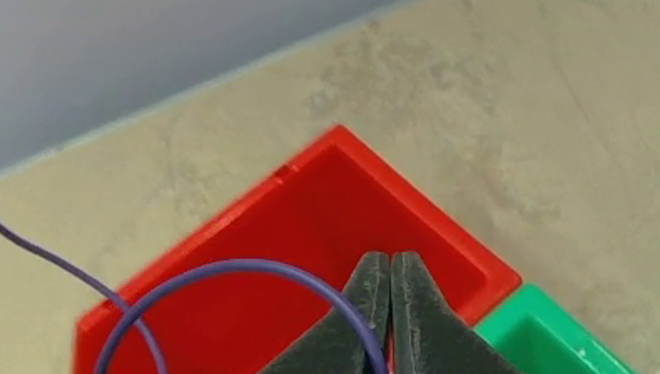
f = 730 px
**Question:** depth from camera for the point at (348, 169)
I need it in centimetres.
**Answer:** Estimated at 32 centimetres.

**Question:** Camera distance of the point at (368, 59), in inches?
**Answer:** Looks like 19 inches.

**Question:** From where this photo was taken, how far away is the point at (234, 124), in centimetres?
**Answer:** 48 centimetres or so.

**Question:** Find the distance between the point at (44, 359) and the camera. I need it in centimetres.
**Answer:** The camera is 41 centimetres from the point at (44, 359).

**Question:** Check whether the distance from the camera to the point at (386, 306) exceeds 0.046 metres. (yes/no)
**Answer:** Yes.

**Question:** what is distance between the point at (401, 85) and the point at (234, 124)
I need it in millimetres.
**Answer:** Roughly 111 millimetres in a straight line.

